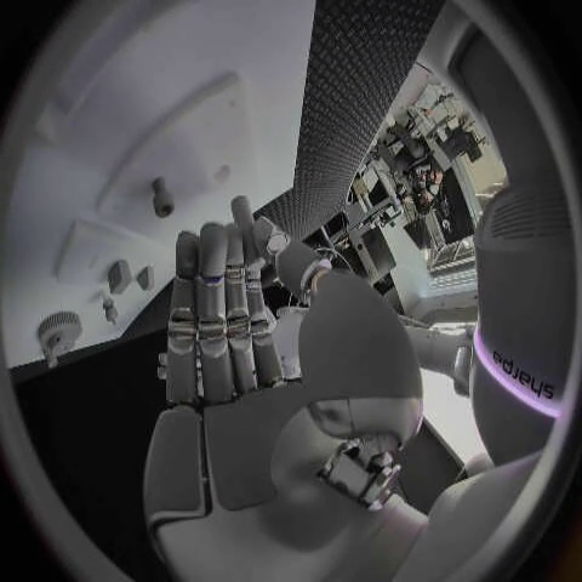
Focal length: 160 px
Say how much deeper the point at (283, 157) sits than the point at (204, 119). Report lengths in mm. 80
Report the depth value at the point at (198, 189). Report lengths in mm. 117
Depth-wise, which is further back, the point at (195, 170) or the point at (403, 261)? point at (403, 261)
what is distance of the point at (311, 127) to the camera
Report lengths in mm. 136
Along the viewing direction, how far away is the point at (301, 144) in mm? 153
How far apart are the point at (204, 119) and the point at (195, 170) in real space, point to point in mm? 35
